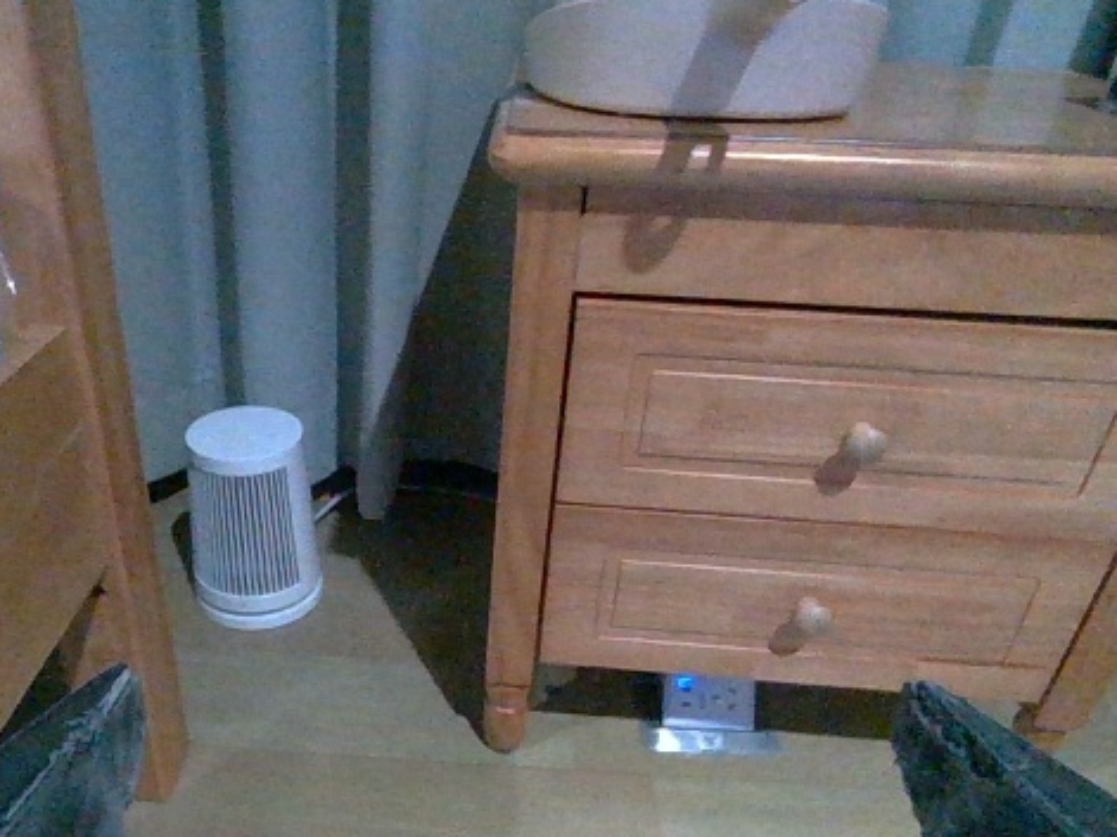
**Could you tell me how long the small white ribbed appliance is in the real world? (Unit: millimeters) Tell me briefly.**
220 millimeters end to end.

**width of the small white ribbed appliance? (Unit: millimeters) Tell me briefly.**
About 114 millimeters, judging by the image.

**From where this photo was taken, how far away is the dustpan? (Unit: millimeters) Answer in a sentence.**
Its depth is about 526 millimeters.

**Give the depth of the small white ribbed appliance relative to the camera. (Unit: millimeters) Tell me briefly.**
Close to 880 millimeters.

